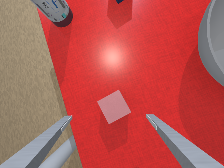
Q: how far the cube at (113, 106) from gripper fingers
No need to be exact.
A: It measures 3 cm.
